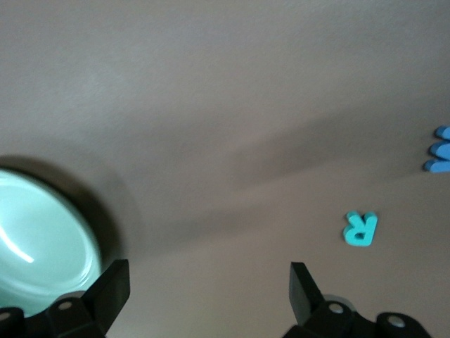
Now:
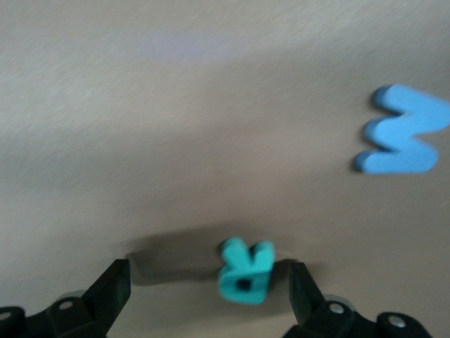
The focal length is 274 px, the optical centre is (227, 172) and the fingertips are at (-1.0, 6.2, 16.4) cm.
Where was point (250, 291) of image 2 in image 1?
[363, 239]
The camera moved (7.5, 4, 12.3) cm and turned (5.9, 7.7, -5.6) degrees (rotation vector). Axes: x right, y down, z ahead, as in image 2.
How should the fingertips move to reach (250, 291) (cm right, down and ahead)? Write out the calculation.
Match in image 1: (363, 239)
Lens distortion: small
Without the rotation = (363, 239) rotated by (-5.9, -7.7, 5.6) degrees = (315, 276)
Disparity in x = 315 - 250 = 65 px
Pixels from centre = 315 - 227 = 88 px
Depth = (focal length * move right - pixels from centre * move ahead) / disparity = (274 * 7.5 - 88 * 12.3) / 65 = (2055 - 1082.4) / 65 = 972.6 / 65 = 15.0 cm
Right of the camera = (x - centre x) * depth / focal length = (250 - 227) * 15.0 / 274 = 1.3 cm
Down from the camera = (y - centre y) * depth / focal length = (291 - 172) * 15.0 / 274 = 6.5 cm
From the fingertips = (right, down, depth) - fingertips = (1.3, 6.5, 15.0) - (-1.0, 6.2, 16.4) = (2.3, 0.3, -1.4) cm
Would the fingertips close on that exact spot? maybe
